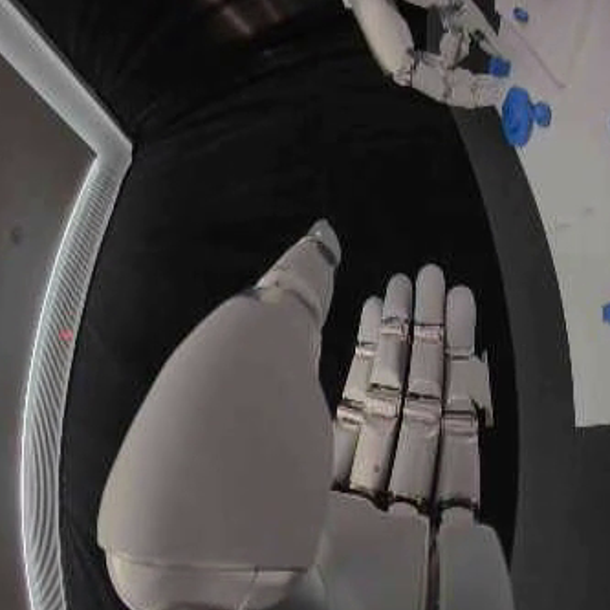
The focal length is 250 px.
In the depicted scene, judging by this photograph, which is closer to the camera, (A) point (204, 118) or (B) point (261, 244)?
(B) point (261, 244)

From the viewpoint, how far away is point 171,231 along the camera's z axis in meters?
0.97

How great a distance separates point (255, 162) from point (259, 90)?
0.46 meters

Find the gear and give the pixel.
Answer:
(517,116)

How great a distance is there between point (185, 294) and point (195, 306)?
0.229 ft

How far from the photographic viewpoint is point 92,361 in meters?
0.91

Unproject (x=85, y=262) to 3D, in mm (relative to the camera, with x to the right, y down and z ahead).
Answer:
(-1268, -240, 1108)

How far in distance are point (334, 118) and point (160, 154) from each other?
3.333 ft

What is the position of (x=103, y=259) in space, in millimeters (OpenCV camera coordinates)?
(-1124, -242, 1124)

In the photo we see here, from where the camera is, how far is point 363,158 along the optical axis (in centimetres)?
78.4

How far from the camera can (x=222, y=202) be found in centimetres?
93.2

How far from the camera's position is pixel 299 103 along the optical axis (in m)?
0.99

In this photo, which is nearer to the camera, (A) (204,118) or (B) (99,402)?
(B) (99,402)

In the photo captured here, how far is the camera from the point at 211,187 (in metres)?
0.98

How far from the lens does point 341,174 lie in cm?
79.4

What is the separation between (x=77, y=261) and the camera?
1.06 m

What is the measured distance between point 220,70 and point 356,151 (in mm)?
862
